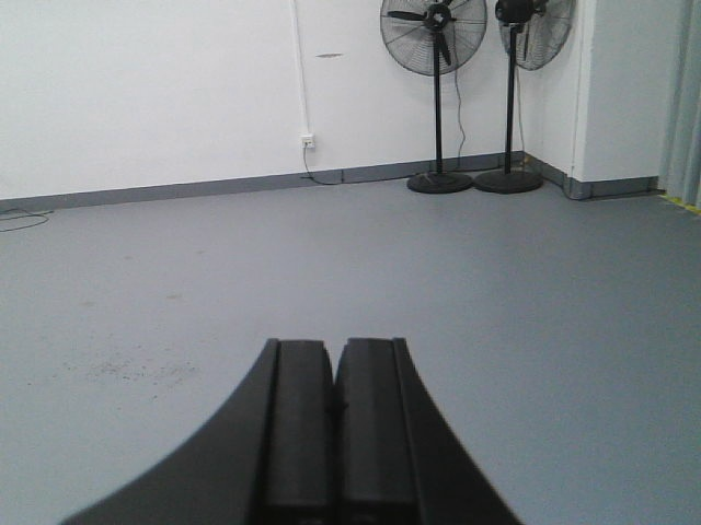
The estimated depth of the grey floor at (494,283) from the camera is 82 inches.
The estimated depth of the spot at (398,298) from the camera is 80 inches.
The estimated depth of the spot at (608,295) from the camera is 76 inches.
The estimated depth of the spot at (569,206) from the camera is 109 inches.
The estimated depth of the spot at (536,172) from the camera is 130 inches.
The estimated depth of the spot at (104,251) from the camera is 108 inches.
